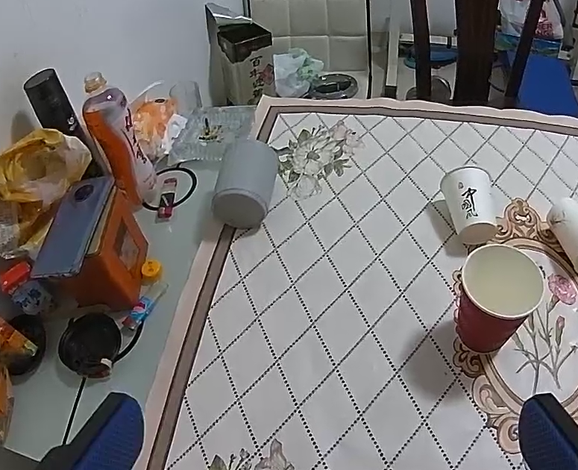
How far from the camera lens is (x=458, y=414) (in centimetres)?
43.3

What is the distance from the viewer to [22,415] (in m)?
0.496

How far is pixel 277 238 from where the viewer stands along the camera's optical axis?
24.69 inches

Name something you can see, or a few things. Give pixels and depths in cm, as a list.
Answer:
- orange box [105, 253]: 51.5 cm
- bottle [112, 137]: 61.3 cm
- tablecloth [325, 324]: 53.0 cm
- grey cylinder [244, 186]: 59.7 cm
- red paper cup [494, 301]: 41.8 cm

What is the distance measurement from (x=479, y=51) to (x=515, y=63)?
0.151 meters

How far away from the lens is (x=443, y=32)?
2.279 m

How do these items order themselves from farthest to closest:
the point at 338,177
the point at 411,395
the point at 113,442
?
1. the point at 338,177
2. the point at 411,395
3. the point at 113,442

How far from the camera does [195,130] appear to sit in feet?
2.578

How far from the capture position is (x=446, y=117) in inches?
30.01

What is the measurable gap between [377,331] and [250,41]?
908mm

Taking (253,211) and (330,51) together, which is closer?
(253,211)

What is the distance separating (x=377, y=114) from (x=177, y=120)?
0.356 m

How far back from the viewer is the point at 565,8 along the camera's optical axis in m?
1.931

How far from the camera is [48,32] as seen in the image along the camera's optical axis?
0.603m

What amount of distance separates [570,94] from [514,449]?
1.751m

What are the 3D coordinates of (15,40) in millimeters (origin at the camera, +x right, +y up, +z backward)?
(-401, 285, -537)

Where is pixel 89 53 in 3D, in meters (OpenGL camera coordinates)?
(-0.357, 0.324, -0.717)

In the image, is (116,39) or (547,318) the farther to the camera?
(116,39)
